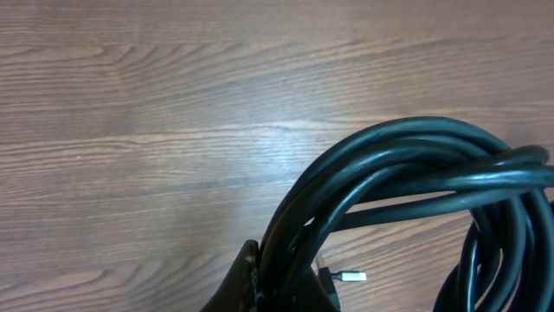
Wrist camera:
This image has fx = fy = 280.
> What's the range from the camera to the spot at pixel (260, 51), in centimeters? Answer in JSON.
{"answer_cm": 40}
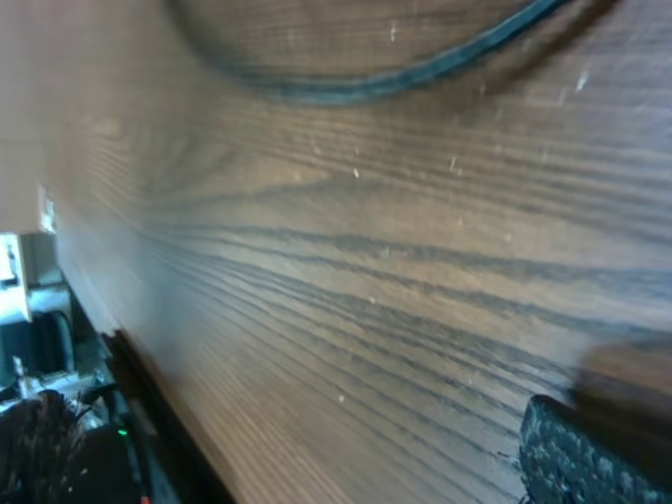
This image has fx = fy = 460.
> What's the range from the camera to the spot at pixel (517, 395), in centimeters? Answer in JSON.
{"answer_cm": 11}
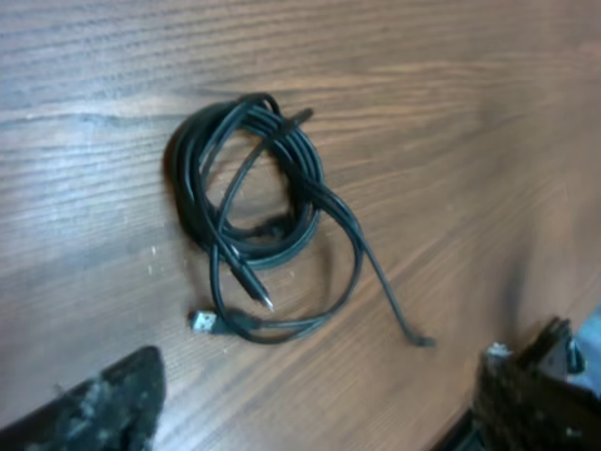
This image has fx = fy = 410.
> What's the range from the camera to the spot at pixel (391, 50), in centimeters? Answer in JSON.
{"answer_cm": 34}
